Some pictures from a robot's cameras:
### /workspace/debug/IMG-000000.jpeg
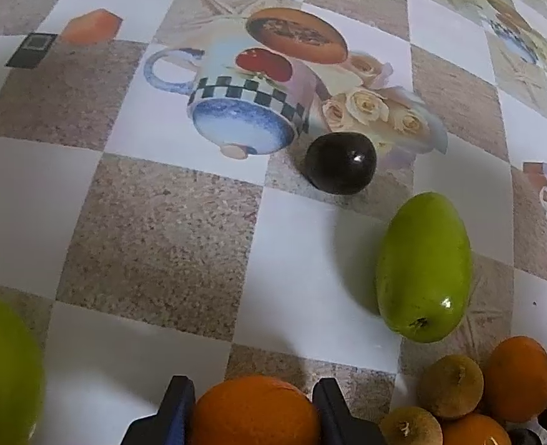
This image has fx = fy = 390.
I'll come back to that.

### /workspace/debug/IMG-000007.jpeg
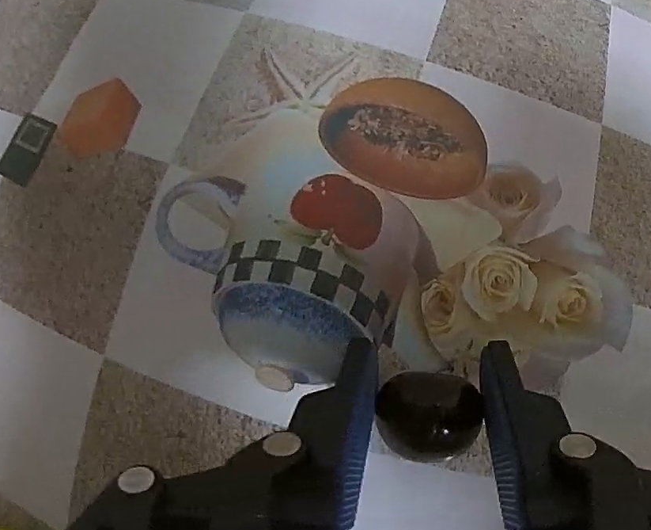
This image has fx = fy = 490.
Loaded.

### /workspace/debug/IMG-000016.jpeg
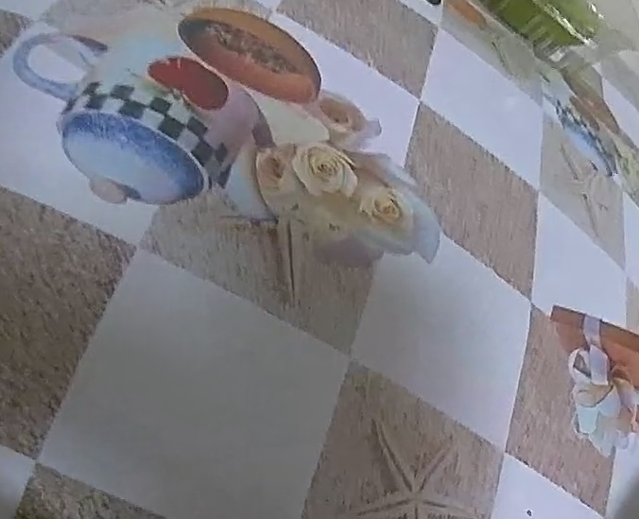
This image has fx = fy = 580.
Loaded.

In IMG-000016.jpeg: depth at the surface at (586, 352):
23 cm
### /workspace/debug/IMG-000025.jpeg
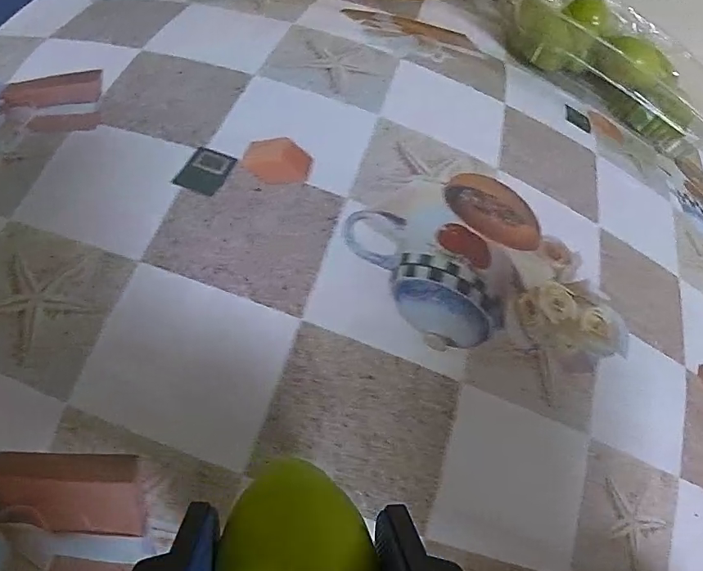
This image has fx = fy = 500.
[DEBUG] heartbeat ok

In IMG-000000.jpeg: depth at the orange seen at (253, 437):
9 cm
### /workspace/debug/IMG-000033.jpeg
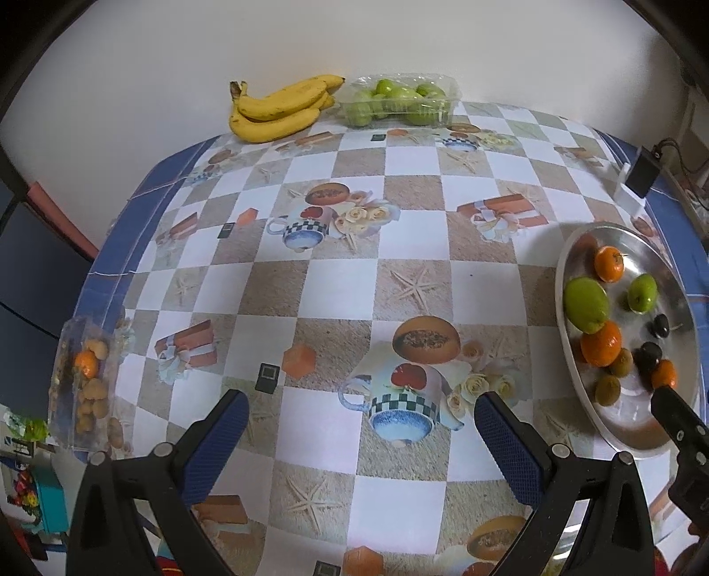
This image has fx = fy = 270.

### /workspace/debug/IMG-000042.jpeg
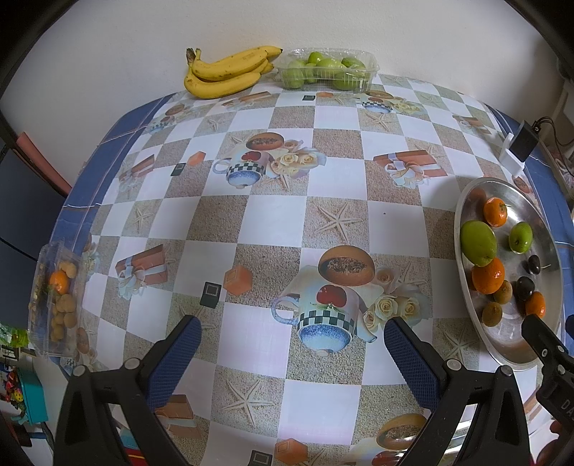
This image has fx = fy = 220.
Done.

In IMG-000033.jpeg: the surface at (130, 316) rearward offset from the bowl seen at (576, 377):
14 cm
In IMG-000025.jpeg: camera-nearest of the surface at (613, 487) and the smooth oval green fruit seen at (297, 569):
The smooth oval green fruit seen at (297, 569)
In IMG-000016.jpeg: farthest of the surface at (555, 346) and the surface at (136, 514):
The surface at (555, 346)
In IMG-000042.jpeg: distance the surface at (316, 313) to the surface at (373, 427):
13 cm
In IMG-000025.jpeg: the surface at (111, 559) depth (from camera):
13 cm
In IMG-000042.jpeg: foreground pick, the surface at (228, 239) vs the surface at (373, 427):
The surface at (373, 427)
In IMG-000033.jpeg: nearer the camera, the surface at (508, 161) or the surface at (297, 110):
The surface at (508, 161)
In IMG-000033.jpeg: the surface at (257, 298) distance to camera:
26 cm
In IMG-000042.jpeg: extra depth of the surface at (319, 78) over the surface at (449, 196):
9 cm
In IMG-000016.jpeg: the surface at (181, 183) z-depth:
16 cm
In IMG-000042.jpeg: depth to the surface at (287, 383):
17 cm
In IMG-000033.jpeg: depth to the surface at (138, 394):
24 cm
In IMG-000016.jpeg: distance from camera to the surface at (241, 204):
17 cm
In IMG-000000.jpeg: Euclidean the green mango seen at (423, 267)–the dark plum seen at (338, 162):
5 cm
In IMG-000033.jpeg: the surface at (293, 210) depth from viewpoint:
30 cm
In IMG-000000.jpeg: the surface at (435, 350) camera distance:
15 cm
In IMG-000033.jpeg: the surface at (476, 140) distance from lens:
31 cm
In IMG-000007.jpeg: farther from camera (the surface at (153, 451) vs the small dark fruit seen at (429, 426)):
The surface at (153, 451)
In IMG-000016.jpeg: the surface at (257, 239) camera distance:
17 cm
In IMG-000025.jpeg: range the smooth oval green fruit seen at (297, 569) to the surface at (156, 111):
21 cm
